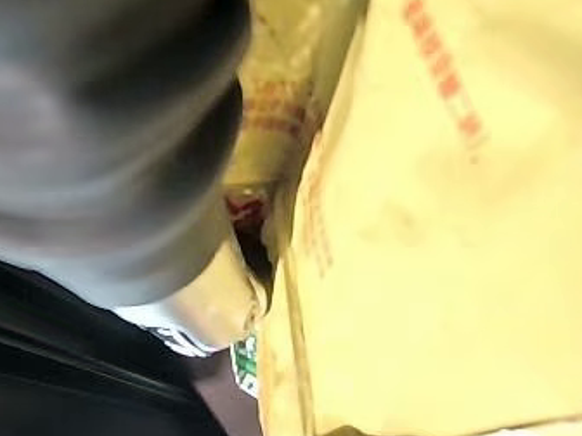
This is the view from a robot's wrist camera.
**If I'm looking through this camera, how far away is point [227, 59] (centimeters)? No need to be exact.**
About 8 centimeters

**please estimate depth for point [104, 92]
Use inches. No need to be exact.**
About 3 inches

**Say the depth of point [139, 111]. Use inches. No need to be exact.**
About 3 inches

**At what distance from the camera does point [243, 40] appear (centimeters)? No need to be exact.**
About 8 centimeters

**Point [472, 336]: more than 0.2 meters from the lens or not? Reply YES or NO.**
NO

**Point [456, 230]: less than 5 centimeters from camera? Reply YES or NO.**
NO

